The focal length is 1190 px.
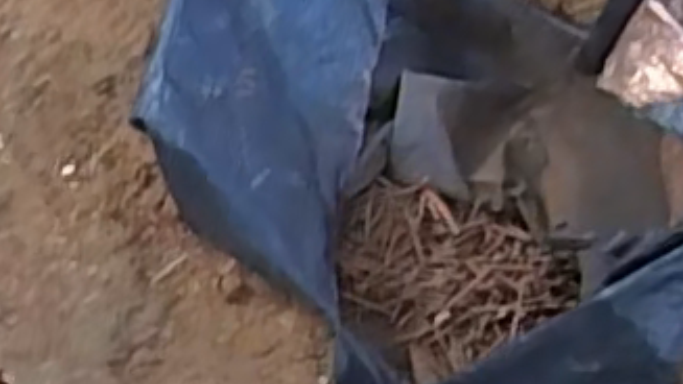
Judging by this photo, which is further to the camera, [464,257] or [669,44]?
[464,257]

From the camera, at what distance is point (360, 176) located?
46.9 centimetres

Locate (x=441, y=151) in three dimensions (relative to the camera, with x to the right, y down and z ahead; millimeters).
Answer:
(40, -16, 475)

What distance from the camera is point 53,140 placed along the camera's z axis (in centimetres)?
51.3

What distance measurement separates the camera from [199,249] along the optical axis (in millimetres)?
483

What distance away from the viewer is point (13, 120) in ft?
1.70

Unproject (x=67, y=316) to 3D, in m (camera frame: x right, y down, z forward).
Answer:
(-0.109, 0.049, 0.472)

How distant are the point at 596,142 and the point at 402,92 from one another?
79mm

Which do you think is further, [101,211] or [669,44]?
[101,211]

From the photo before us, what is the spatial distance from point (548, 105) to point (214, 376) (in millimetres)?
180

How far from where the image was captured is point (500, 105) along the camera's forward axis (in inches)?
20.13

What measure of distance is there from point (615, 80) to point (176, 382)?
0.21 meters

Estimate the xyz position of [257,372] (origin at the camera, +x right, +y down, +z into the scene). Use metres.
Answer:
(-0.032, 0.070, 0.460)

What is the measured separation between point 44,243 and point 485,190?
0.598ft

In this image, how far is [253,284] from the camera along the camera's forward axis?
0.47 meters

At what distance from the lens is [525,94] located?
0.52 metres

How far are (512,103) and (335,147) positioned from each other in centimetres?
9.7

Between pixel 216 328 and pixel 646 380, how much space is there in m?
0.20

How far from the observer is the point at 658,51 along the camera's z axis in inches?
13.40

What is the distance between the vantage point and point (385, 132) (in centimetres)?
47.5

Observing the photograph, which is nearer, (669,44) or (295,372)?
(669,44)
